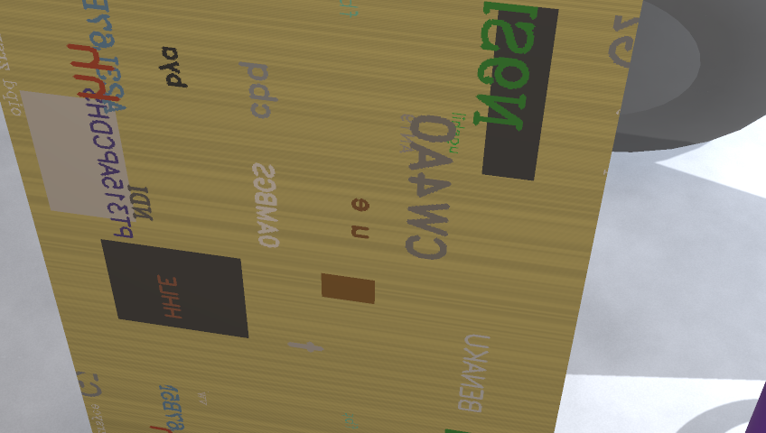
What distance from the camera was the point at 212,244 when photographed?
35.4cm

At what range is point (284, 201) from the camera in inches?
13.18

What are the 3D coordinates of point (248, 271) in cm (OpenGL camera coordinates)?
(-4.5, -1.9, -35.9)

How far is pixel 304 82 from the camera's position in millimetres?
302

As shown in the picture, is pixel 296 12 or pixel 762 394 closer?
pixel 296 12

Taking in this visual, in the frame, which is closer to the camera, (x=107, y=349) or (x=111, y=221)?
(x=111, y=221)

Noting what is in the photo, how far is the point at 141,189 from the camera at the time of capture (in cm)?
34.2

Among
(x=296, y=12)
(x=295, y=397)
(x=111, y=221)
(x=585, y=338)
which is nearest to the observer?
(x=296, y=12)

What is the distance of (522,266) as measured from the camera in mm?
335

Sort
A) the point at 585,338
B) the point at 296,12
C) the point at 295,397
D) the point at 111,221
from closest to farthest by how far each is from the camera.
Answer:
the point at 296,12 < the point at 111,221 < the point at 295,397 < the point at 585,338

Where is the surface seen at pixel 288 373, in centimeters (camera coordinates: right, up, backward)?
(-3.5, -5.8, -39.2)

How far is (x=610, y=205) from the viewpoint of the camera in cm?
58.0

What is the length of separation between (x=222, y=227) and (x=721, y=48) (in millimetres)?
443

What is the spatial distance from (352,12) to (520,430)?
0.590 feet

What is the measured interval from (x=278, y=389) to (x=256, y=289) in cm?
5.3

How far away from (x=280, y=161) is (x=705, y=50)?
1.450 feet

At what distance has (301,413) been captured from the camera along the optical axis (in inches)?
16.03

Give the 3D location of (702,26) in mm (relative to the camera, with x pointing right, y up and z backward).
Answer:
(210, 125, -703)

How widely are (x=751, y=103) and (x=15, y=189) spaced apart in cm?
42.0

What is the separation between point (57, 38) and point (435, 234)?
0.416ft

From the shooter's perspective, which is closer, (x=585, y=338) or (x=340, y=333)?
(x=340, y=333)

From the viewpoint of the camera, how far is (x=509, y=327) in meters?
0.354

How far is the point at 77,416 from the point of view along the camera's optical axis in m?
0.470
